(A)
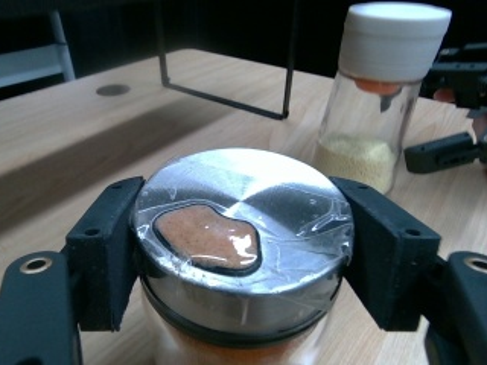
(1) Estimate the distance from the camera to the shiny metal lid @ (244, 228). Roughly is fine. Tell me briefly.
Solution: Close to 79 mm.
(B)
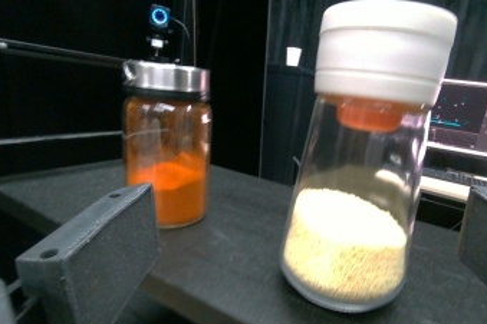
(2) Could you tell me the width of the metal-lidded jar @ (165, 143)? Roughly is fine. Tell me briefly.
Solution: 52 mm wide.
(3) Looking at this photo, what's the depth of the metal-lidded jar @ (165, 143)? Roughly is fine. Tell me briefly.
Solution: Around 189 mm.
